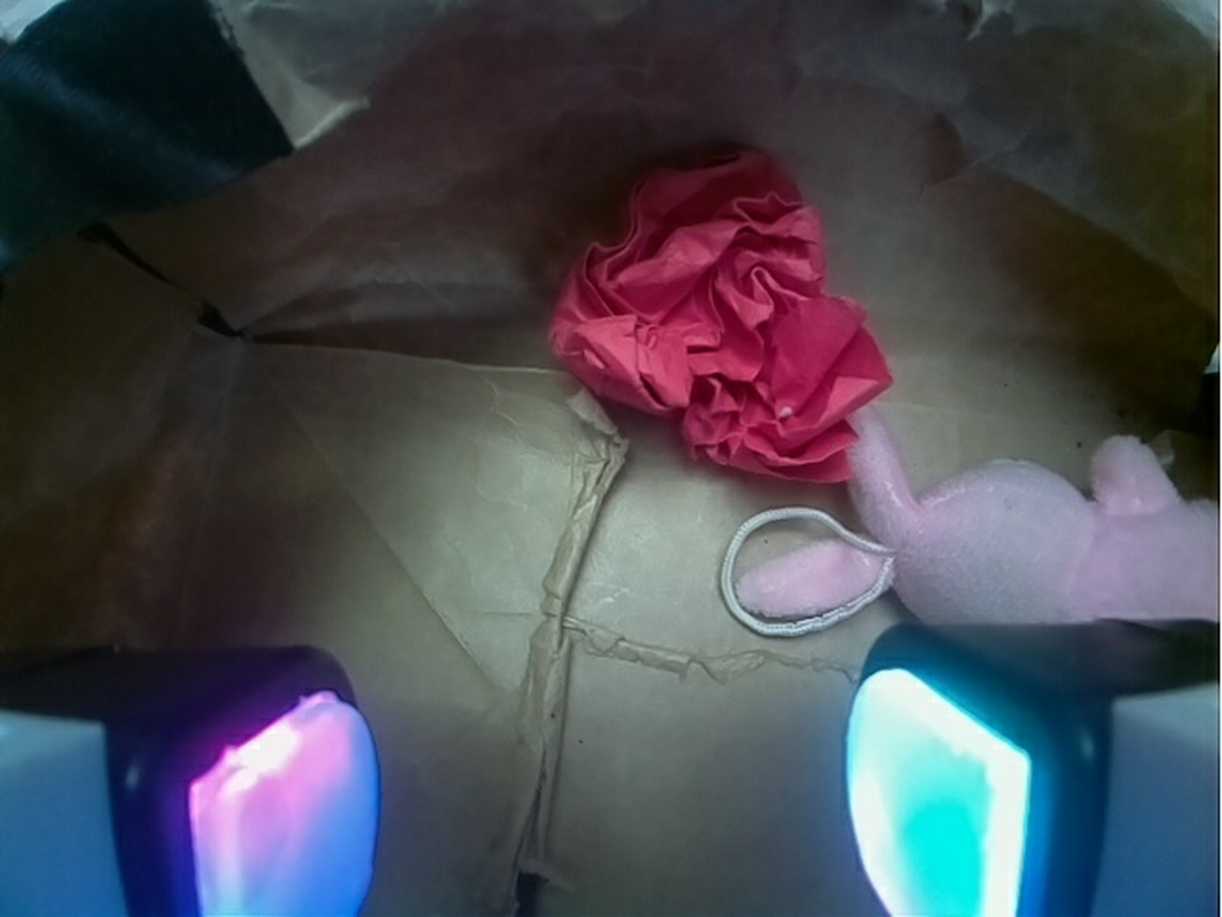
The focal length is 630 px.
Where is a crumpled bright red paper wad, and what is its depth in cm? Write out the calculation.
Location: (720, 316)
Endpoints: (622, 237), (874, 397)
Size in pixels = √((874 − 622)² + (397 − 237)²) = 299 px
Physical size ≈ 5.2 cm
Depth = focal length × physical size ÷ size in pixels = 630 × 5.2 ÷ 299 = 11.0 cm
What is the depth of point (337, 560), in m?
0.139
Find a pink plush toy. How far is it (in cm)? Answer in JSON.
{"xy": [1011, 545], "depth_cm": 10.6}
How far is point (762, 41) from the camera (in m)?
0.101
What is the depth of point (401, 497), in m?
0.141
